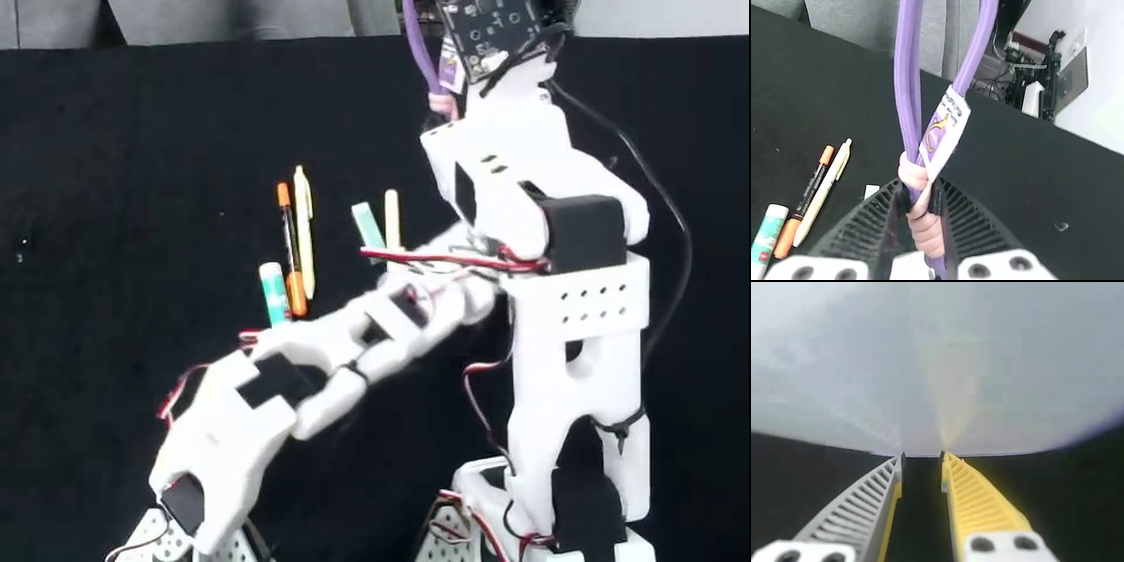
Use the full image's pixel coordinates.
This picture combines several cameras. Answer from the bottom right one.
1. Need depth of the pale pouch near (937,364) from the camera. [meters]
0.134 meters
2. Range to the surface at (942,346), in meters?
0.128 meters
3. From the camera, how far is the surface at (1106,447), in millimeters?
165 millimeters
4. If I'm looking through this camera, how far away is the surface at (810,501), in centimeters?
16.5 centimeters
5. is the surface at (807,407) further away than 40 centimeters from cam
no
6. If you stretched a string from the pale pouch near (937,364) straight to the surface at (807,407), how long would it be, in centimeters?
8.8 centimeters
